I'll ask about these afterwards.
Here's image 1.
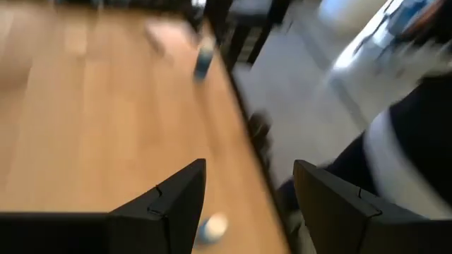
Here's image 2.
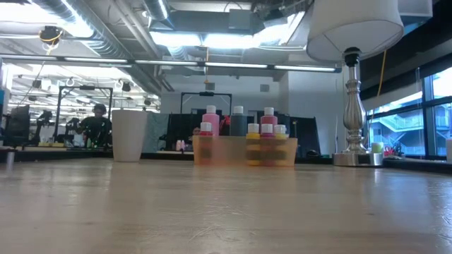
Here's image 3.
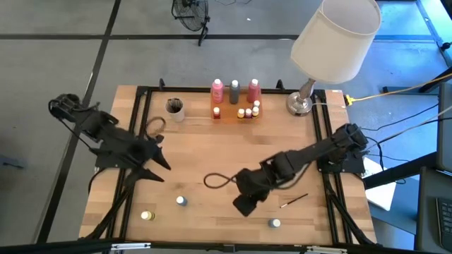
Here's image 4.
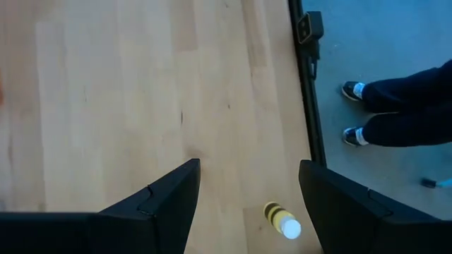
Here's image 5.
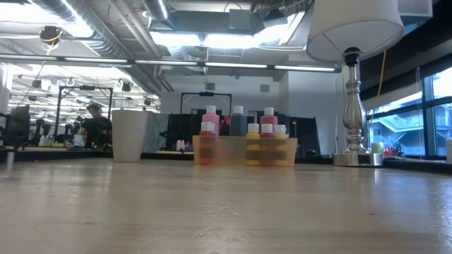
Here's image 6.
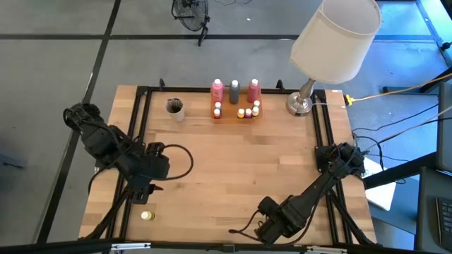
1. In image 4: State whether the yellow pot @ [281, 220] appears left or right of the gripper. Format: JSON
{"estimate": "right"}
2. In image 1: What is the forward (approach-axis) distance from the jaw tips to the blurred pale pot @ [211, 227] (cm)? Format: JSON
{"estimate_cm": 14.5}
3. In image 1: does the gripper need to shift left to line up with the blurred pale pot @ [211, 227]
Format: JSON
{"estimate": true}
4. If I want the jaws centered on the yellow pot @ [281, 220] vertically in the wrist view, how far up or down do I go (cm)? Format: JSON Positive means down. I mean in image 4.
{"down_cm": 18.5}
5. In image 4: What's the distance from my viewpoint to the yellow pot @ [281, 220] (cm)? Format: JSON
{"estimate_cm": 33.5}
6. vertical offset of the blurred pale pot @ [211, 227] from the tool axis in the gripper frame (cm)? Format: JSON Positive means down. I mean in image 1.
{"down_cm": 17.2}
